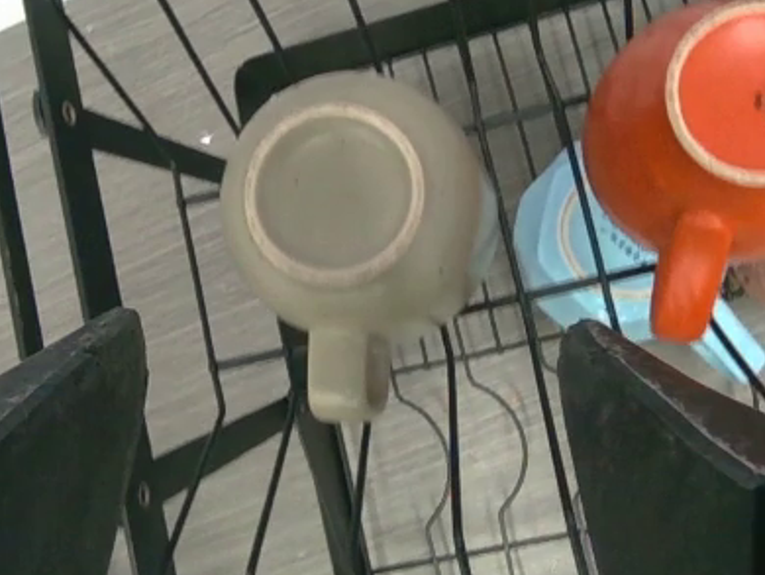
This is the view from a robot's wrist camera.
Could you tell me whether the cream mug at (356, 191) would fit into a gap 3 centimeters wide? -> no
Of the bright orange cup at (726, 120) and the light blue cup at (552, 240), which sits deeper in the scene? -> the light blue cup
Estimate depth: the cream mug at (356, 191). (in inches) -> 7.2 inches
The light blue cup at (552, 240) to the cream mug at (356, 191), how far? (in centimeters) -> 12.9 centimeters
